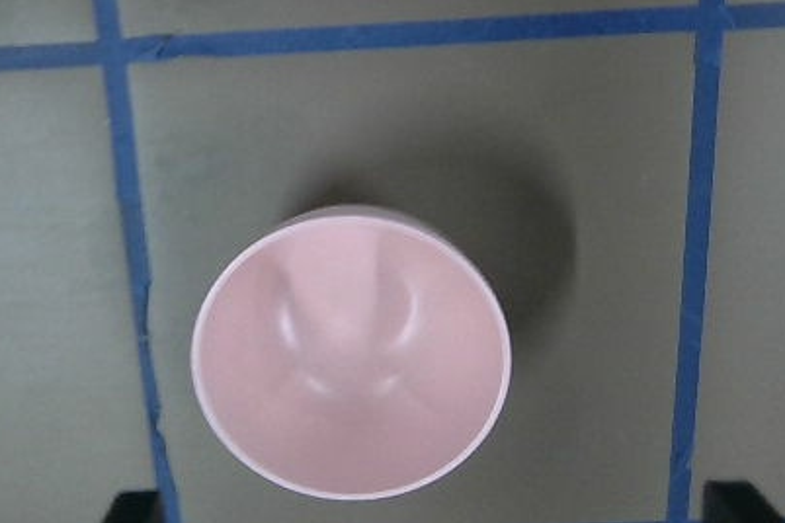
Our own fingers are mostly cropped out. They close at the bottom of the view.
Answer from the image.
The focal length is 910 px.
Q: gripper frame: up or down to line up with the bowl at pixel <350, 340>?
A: down
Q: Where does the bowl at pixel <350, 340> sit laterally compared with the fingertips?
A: left by 19 mm
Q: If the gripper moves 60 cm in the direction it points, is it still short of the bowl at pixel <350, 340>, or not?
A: no
